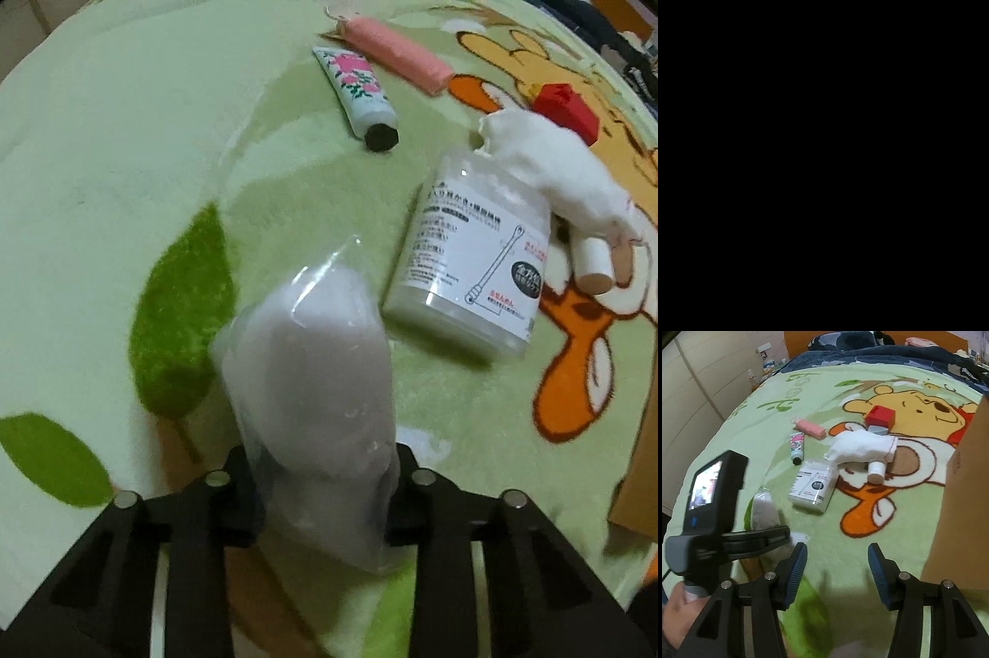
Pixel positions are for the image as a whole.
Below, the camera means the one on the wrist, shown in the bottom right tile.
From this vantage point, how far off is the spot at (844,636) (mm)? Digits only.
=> 137
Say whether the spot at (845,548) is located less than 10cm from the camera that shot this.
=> No
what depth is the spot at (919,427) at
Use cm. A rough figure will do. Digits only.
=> 28
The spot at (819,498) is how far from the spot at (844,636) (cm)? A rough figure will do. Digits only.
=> 20
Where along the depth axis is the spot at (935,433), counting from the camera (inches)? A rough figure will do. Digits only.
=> 10
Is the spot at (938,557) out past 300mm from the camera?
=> No
